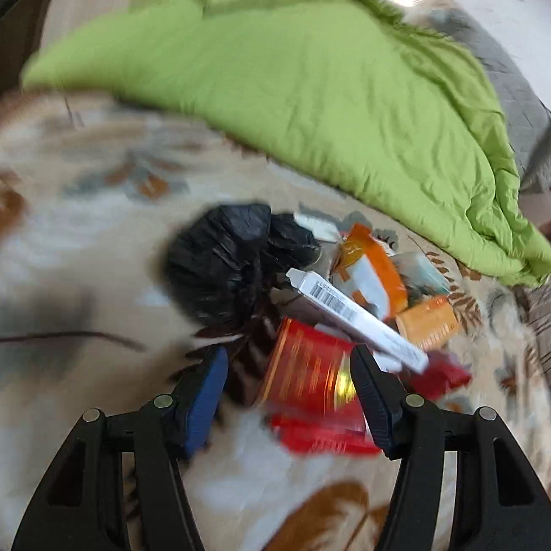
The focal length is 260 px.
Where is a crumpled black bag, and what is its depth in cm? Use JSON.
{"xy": [228, 263], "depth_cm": 13.9}
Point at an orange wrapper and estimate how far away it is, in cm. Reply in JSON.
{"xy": [372, 267], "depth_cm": 18.2}
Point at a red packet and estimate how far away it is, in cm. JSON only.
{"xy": [308, 373], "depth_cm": 13.8}
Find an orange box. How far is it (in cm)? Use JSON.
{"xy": [429, 322], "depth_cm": 21.8}
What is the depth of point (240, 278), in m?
0.142
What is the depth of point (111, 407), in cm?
10.0
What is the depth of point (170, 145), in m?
0.239
